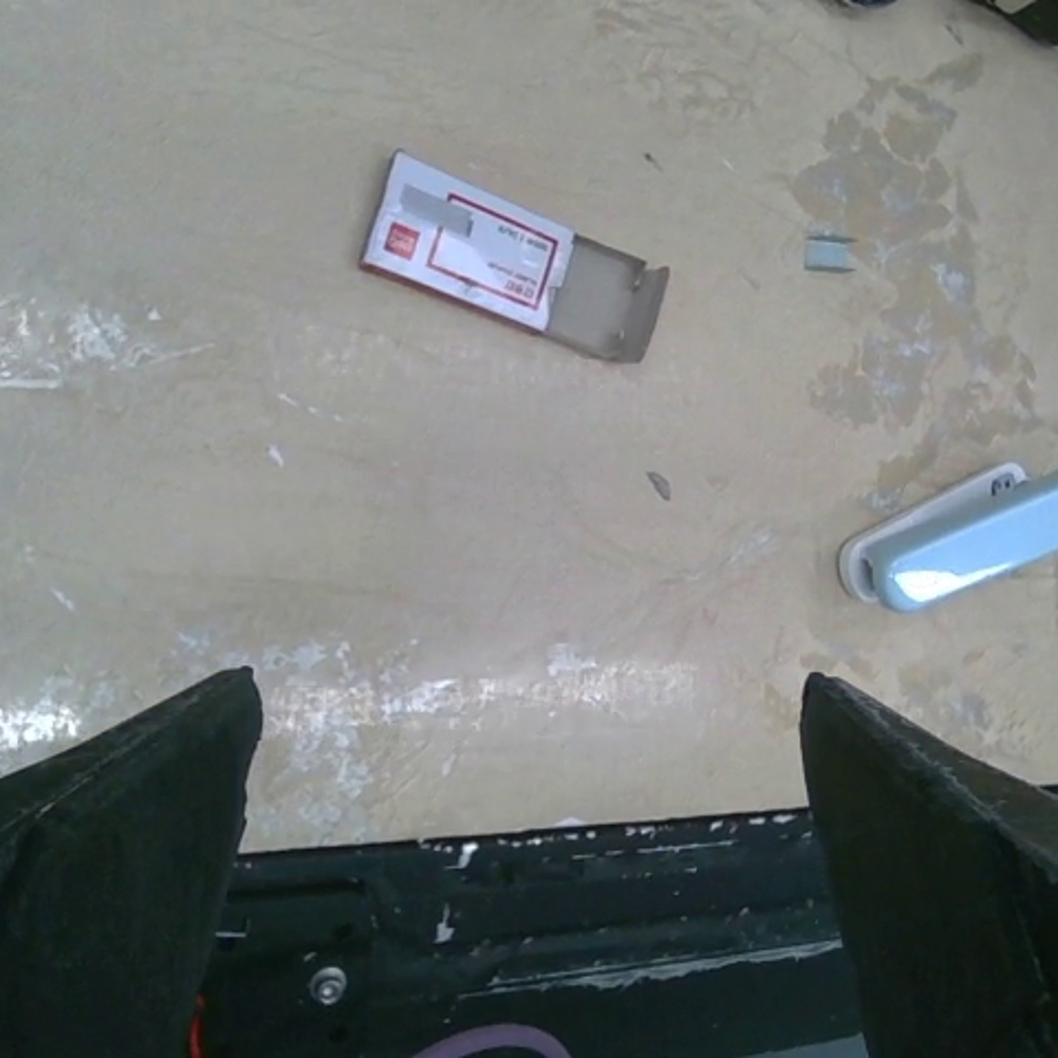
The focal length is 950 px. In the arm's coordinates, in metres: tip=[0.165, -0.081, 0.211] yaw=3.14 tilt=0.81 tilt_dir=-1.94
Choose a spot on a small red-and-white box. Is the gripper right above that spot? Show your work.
Small red-and-white box: pixel (481, 247)
Spot straight below the gripper: (351, 549)
Offset right in the picture ≈ 0.044 m
Offset up in the picture ≈ 0.106 m
Picture right, in the arm's axes = (cos(yaw), sin(yaw)) = (cos(3.14), sin(3.14)) = (-1.000, 0.002)
Picture up, in the arm's axes = (-sin(yaw), cos(yaw)) = (-0.002, -1.000)
Move = offset right * picture right + offset up * picture up = 0.044 * (-1.000, 0.002) + 0.106 * (-0.002, -1.000) = (-0.044, -0.106) m
New position = tip + move = (0.165, -0.081) + (-0.044, -0.106) = (0.121, -0.187) m
Distance to move = sqrt((-0.044)^2 + (-0.106)^2) = 0.115 m
Lined up (within 0.02 m)? 0.115 >= 0.02, so no
